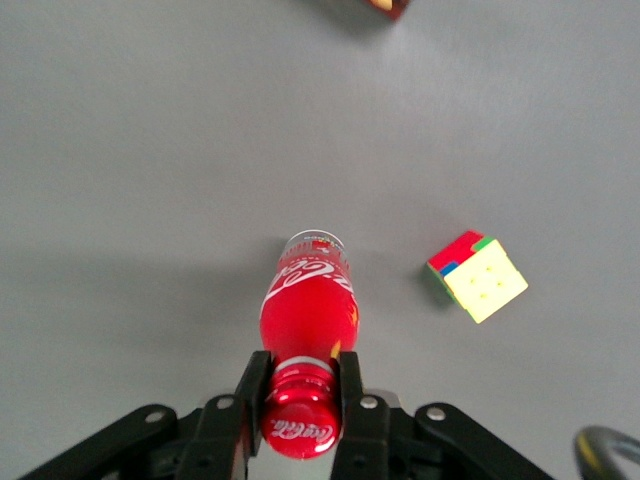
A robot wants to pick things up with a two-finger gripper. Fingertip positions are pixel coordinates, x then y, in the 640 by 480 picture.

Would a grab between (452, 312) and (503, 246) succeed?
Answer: Yes

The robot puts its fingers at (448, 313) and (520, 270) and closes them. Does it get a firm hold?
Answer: Yes

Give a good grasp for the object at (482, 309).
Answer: [[438, 298], [504, 248]]

